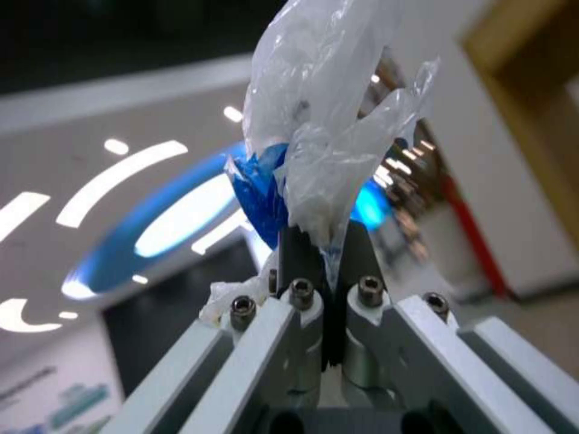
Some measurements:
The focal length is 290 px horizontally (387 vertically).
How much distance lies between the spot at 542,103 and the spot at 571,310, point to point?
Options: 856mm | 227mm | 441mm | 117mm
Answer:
856mm
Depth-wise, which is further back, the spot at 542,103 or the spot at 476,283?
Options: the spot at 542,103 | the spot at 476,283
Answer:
the spot at 476,283
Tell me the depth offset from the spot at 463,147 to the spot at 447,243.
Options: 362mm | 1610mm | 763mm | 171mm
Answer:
362mm
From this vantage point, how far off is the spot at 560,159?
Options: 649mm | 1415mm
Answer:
649mm
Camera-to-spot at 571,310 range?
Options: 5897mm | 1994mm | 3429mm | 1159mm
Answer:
1159mm
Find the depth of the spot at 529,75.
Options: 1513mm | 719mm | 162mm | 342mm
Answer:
719mm
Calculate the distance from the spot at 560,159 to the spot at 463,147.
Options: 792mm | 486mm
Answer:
792mm
